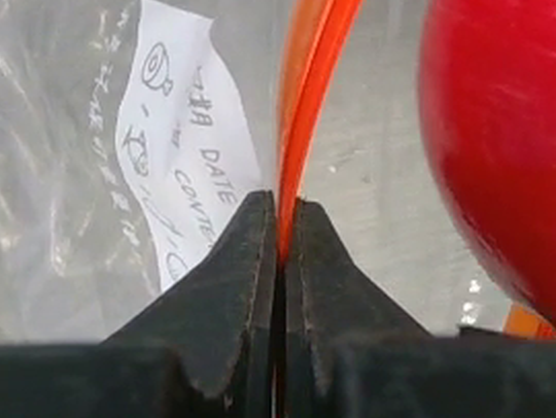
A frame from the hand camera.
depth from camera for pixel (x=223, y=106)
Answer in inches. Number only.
12.9
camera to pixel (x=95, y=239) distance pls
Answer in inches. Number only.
13.6
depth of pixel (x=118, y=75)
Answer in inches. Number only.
12.9
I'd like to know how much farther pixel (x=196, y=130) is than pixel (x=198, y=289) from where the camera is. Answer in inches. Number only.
9.1
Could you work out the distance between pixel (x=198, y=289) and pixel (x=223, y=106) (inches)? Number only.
9.2
